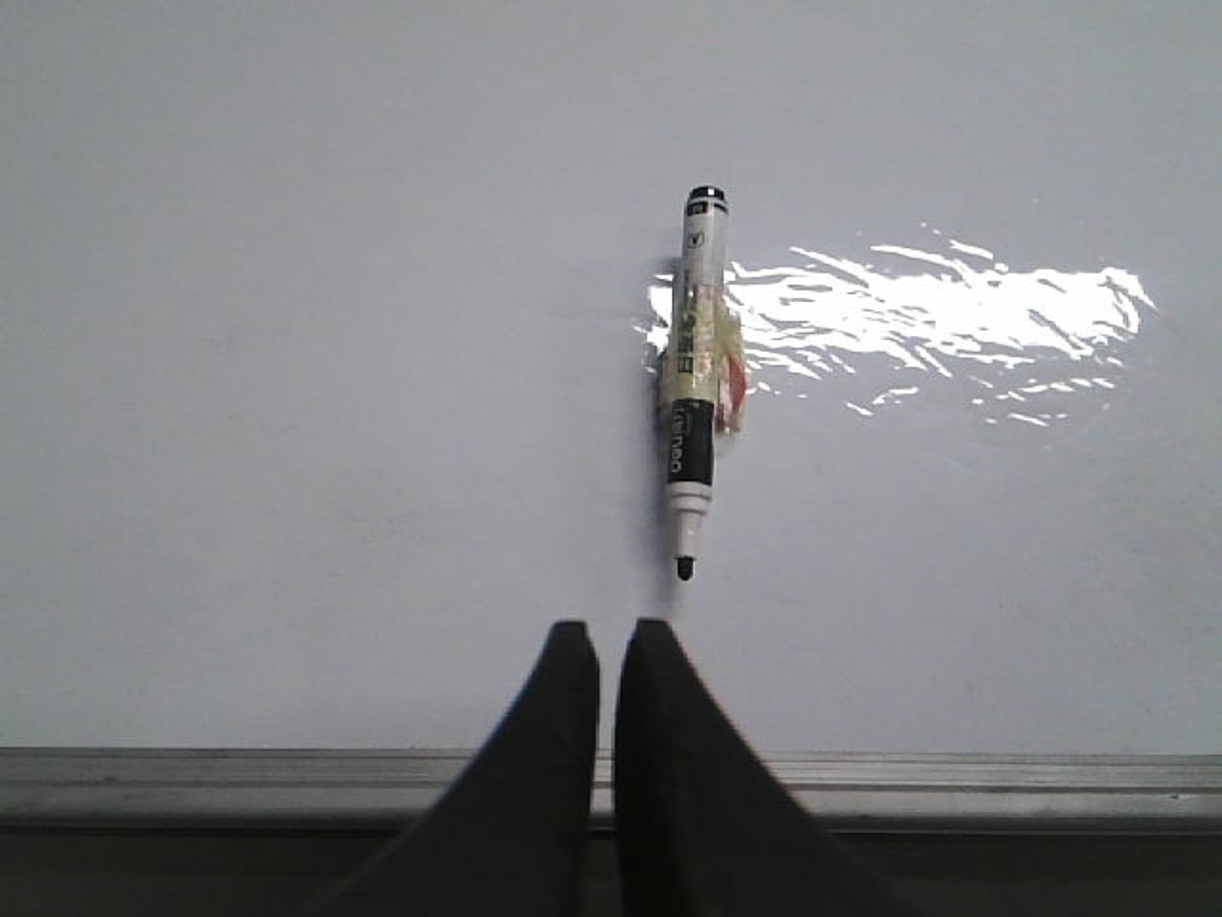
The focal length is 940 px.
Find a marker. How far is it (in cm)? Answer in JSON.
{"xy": [707, 214], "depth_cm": 32.4}
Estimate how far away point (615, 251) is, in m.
0.353
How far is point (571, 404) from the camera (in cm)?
32.9
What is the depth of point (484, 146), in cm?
36.6
